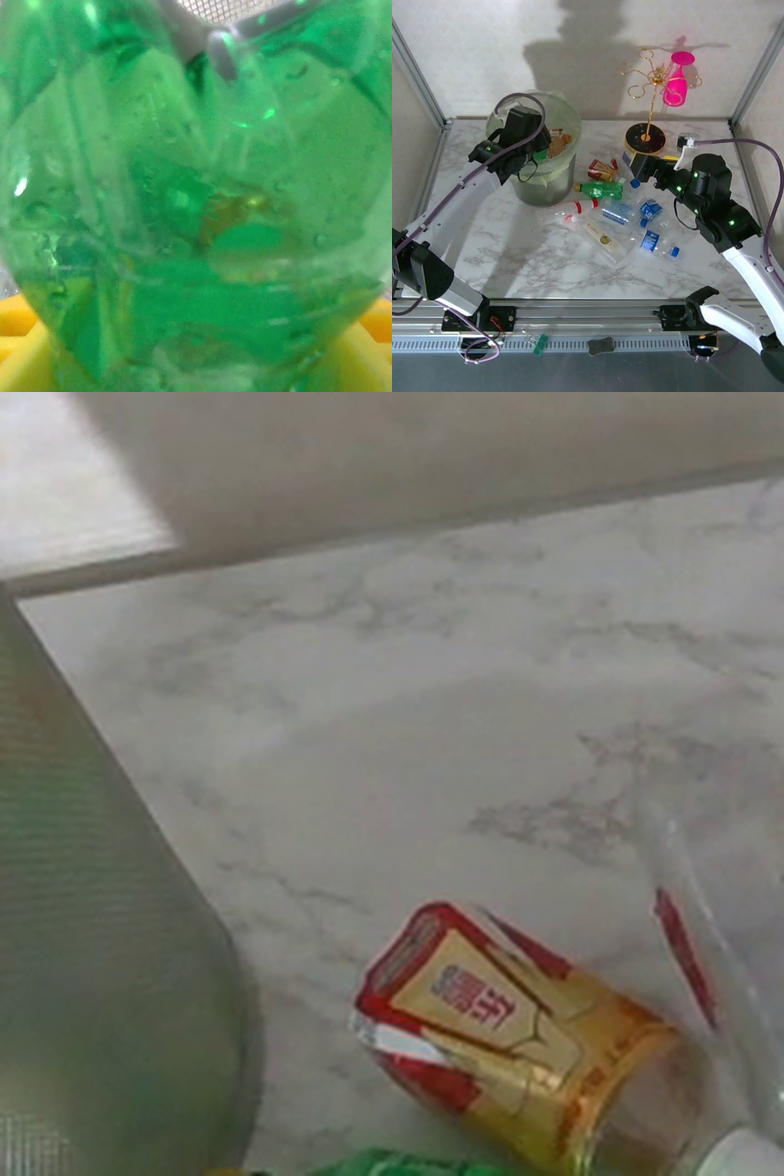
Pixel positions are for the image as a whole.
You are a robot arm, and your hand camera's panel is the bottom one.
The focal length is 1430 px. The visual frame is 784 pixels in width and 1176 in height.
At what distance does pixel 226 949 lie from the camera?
21.41 inches

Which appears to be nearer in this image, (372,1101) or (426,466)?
(372,1101)

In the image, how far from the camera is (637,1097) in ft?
1.38

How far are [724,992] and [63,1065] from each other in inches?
7.60

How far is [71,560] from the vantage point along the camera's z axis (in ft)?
2.53

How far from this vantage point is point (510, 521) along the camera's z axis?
0.66 meters

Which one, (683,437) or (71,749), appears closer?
(71,749)

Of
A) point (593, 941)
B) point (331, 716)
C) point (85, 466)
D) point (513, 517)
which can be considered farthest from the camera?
point (85, 466)

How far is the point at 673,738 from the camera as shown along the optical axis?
1.819 ft

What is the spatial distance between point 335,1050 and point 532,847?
103mm

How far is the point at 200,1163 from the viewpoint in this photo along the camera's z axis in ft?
1.59

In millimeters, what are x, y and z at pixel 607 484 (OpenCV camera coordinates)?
(95, -136, 667)

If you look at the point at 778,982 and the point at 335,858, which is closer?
the point at 778,982

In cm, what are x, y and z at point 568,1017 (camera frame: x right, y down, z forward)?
(4.8, 6.6, 43.3)

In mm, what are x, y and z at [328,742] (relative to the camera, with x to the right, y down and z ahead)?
(-28, -18, 617)

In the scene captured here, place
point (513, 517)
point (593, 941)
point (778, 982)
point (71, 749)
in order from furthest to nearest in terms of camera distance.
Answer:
1. point (513, 517)
2. point (593, 941)
3. point (778, 982)
4. point (71, 749)

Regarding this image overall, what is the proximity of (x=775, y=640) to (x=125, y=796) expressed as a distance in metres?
0.26

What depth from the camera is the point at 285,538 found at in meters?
0.73

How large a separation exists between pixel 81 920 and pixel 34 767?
0.163ft

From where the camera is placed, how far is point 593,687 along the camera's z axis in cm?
58.4

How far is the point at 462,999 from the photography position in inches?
17.60

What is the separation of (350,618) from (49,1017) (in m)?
0.31

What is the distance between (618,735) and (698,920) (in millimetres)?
128
